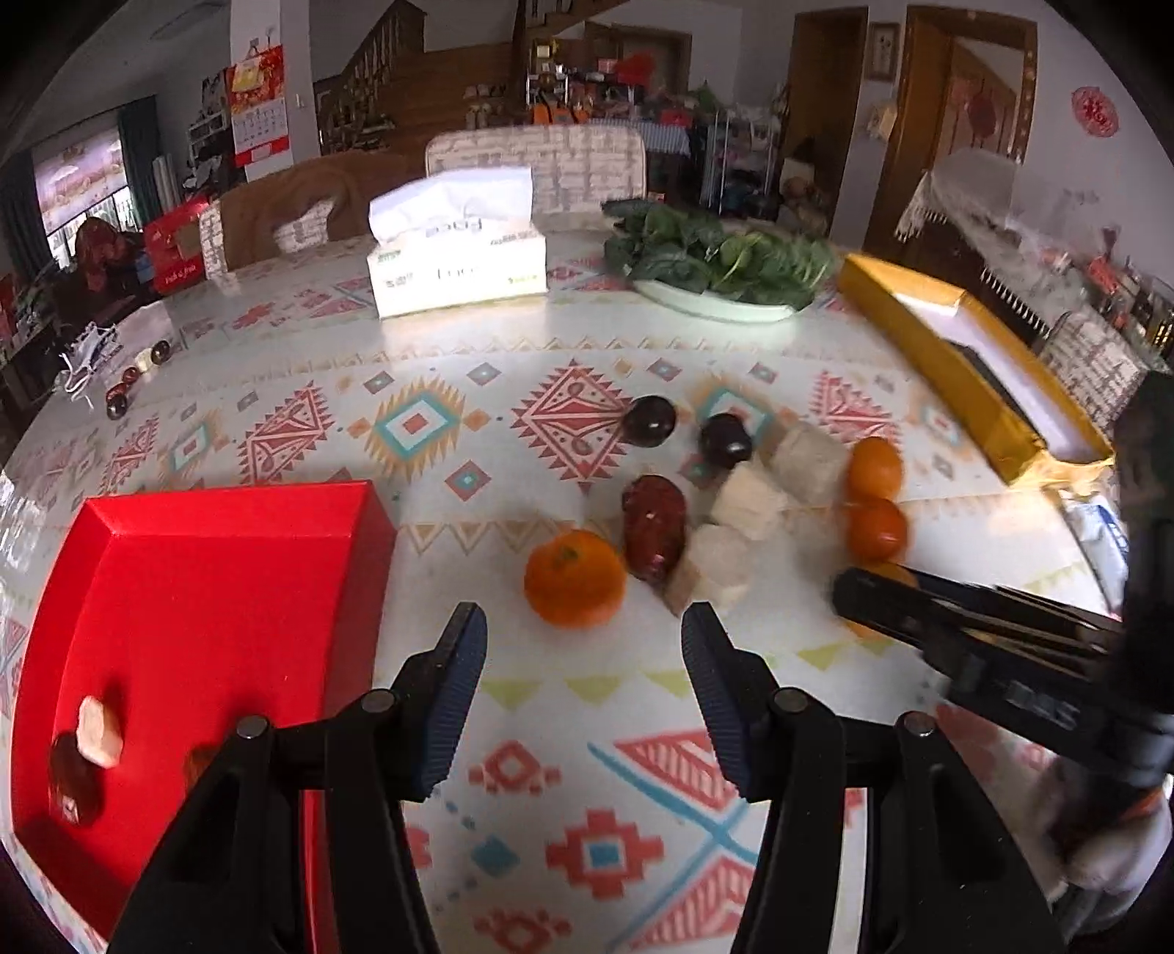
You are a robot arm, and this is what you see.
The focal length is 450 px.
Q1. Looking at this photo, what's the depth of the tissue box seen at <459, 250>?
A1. about 29.5 cm

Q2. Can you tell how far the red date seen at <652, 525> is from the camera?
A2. about 16.9 cm

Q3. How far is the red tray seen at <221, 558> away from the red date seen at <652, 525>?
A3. about 21.0 cm

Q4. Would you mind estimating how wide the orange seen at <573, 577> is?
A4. about 3.6 cm

